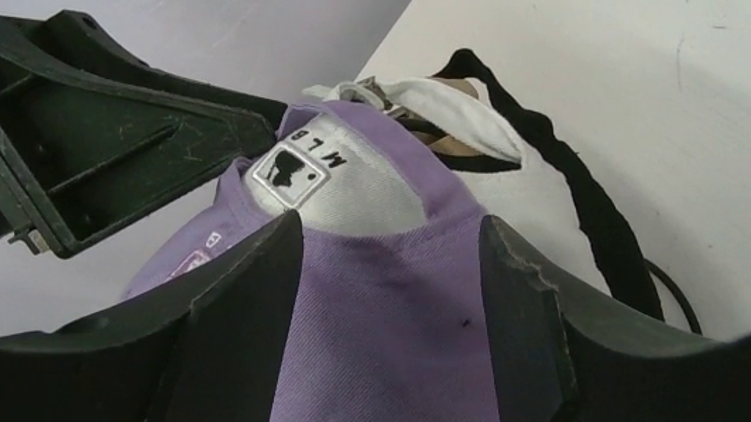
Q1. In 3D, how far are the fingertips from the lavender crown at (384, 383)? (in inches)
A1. 1.7

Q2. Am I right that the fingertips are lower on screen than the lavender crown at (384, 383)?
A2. no

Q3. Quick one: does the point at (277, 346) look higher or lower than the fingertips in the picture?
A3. lower

